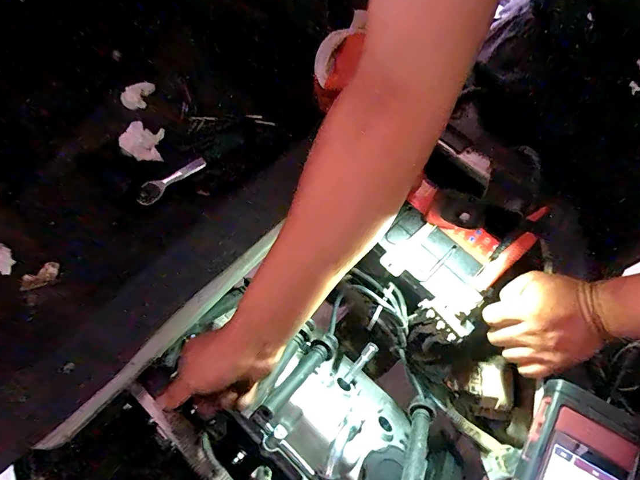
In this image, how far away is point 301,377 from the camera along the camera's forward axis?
1.478 feet

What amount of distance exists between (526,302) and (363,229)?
0.199 m

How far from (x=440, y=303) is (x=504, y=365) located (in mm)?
138

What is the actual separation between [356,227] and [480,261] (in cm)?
22.5

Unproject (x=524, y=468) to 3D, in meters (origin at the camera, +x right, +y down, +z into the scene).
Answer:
(0.192, 0.214, 0.327)

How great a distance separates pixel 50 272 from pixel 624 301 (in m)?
0.722

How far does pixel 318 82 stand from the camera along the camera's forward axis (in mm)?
484

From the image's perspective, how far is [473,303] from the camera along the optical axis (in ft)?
1.406

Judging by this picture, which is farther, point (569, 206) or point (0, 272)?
point (0, 272)

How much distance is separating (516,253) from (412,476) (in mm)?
272

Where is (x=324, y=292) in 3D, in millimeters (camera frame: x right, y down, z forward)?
(5, 51, 357)

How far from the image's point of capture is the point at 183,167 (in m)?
0.634

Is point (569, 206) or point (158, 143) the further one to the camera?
point (158, 143)

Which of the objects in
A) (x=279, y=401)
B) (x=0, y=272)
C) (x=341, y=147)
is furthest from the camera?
(x=0, y=272)

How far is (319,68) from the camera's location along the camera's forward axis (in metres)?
0.483

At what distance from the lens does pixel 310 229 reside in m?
0.336

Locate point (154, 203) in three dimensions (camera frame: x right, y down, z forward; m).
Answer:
(-0.253, -0.055, 0.600)

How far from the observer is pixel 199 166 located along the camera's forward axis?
25.40 inches

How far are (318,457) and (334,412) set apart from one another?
2.59 inches

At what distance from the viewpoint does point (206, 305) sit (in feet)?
1.437

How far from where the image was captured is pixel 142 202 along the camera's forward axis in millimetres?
591

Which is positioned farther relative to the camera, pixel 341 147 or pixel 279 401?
pixel 279 401

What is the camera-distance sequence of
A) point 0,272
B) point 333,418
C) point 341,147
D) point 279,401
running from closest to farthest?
1. point 341,147
2. point 279,401
3. point 333,418
4. point 0,272
